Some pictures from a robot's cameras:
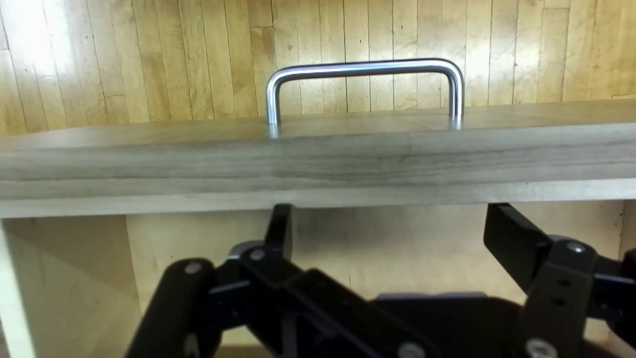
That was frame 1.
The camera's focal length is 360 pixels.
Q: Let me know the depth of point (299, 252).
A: Approximately 0.264 m.
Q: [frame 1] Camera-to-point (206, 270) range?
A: Somewhere near 0.107 m.
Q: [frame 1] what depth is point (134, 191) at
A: 0.149 m from the camera.
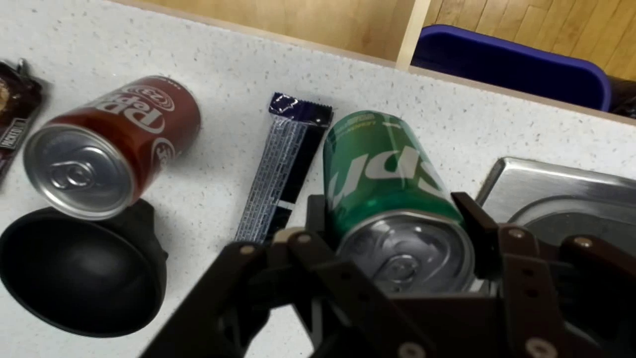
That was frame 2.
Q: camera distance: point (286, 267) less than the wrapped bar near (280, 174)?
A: yes
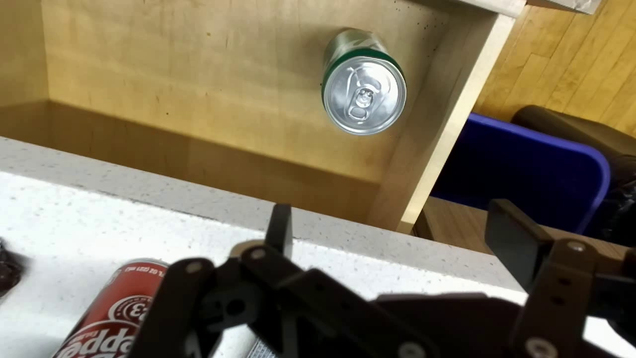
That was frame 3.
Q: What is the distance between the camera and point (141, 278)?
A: Its depth is about 0.231 m.
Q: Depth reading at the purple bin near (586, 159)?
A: I'd say 0.613 m.
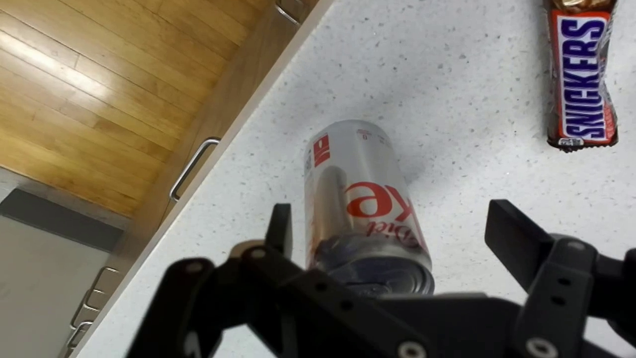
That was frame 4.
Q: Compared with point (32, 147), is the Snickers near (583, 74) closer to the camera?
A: yes
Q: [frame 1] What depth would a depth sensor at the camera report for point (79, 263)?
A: Approximately 0.219 m.
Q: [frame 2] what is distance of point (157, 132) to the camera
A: Its depth is about 0.215 m.
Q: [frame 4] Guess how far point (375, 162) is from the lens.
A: It's about 0.192 m away.
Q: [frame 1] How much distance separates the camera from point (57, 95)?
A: About 0.951 m.
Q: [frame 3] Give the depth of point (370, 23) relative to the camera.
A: Approximately 0.307 m.
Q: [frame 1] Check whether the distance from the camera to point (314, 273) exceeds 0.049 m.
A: yes
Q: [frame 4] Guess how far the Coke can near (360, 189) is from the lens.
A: 0.174 m from the camera.
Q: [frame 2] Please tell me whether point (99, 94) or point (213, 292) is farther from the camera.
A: It would be point (99, 94).
